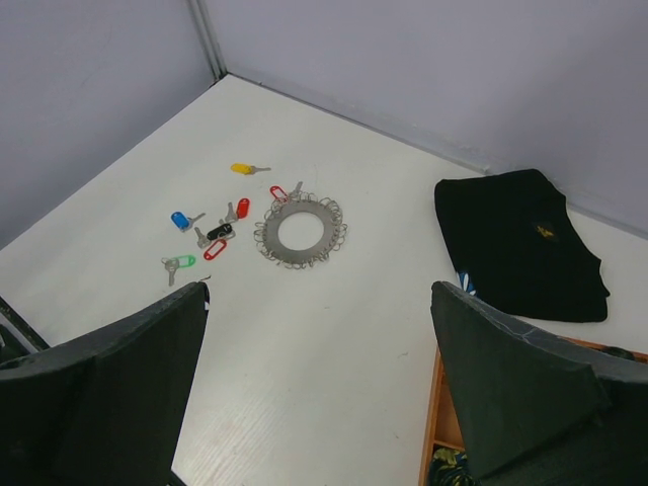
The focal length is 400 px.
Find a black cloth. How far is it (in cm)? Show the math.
Location: (509, 233)
Edge pixels: (452, 259), (584, 243)
Apparent size = sqrt((584 - 452)^2 + (259 - 243)^2) = 133 px
Actual size ≈ 21.3 cm
Depth = focal length * actual size / apparent size = 400 * 21.3 / 133 = 64.1 cm
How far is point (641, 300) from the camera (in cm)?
59.1
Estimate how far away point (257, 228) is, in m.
0.729
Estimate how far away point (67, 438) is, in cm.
6.8
